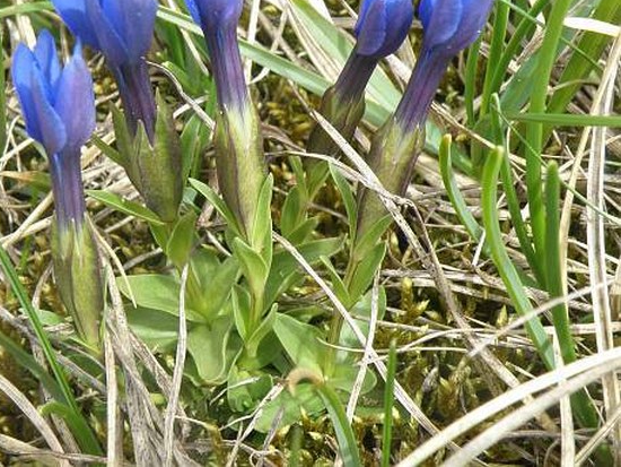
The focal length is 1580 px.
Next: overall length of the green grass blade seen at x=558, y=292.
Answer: 3.0 centimeters.
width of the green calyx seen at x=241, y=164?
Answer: Probably around 0.6 centimeters.
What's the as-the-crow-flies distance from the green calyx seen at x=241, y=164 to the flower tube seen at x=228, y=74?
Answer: Approximately 1.1 centimeters.
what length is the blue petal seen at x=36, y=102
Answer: I make the blue petal seen at x=36, y=102 about 1.2 centimeters.
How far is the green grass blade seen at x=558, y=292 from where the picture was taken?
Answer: About 18.4 centimeters from the camera.
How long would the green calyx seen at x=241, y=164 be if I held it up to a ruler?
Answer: Probably 1.5 centimeters.
